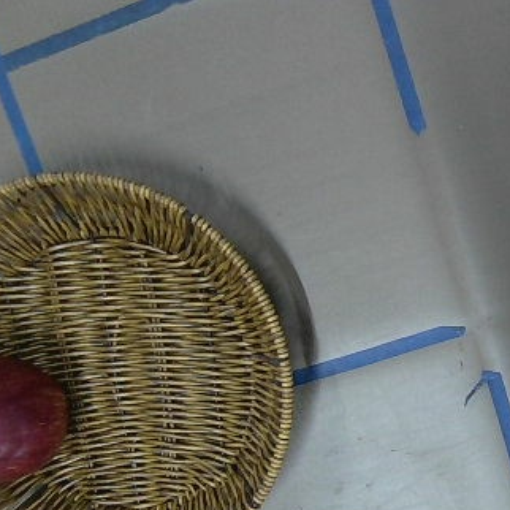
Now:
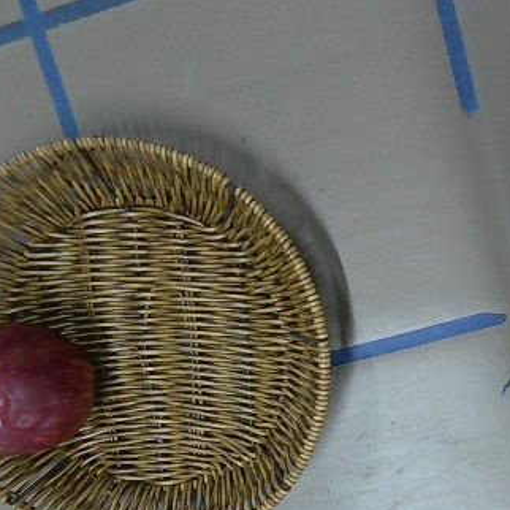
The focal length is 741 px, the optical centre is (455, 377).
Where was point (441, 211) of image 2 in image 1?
[395, 229]
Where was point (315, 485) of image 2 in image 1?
[288, 502]
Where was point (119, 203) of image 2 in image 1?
[84, 235]
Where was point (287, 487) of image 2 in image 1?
[256, 505]
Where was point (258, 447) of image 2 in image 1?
[229, 467]
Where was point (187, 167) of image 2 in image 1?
[145, 198]
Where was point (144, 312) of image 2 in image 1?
[113, 340]
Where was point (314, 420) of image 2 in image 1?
[279, 438]
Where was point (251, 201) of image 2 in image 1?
[207, 228]
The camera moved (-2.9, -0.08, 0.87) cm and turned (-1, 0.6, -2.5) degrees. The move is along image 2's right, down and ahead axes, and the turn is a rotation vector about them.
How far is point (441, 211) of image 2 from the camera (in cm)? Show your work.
Match in image 1: (395, 229)
Lens distortion: small
With the camera's turn undone = (395, 229) rotated by (1, -0.6, 2.5) degrees = (394, 213)
Disparity in x = 394 - 441 = -47 px
Pixels from centre = 394 - 455 = -61 px
Depth = (focal length × move right - pixels from centre × move ahead) / disparity = (741 × (-2.9) - (-61) × 0.87) / (-47) = (-2148.9 - (-53.07)) / (-47) = -2095.83 / (-47) = 44.6 cm
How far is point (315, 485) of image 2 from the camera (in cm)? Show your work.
Match in image 1: (288, 502)
Lens distortion: small
With the camera's turn undone = (288, 502) rotated by (1, -0.6, 2.5) degrees = (275, 481)
Disparity in x = 275 - 315 = -40 px
Pixels from centre = 275 - 455 = -180 px
Depth = (focal length × move right - pixels from centre × move ahead) / disparity = (741 × (-2.9) - (-180) × 0.87) / (-40) = (-2148.9 - (-156.6)) / (-40) = -1992.3 / (-40) = 49.8 cm
